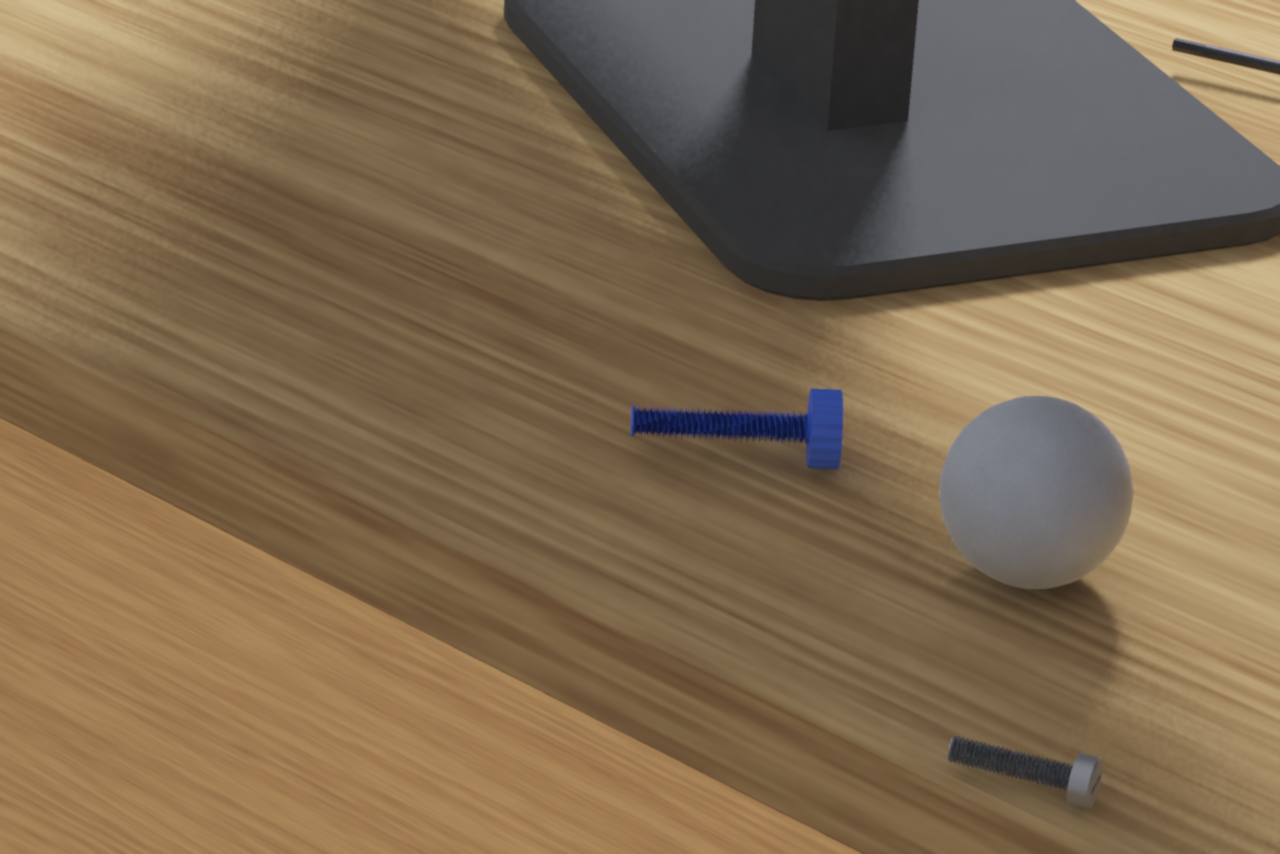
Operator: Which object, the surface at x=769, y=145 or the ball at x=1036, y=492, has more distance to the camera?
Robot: the surface at x=769, y=145
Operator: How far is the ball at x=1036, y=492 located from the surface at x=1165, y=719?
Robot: 0.059 m
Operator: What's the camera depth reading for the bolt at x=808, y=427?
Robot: 0.929 m
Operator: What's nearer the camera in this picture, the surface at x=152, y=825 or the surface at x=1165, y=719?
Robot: the surface at x=1165, y=719
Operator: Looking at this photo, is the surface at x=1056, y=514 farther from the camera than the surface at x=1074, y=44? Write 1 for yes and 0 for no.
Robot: 0
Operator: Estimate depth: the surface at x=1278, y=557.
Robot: 0.908 m
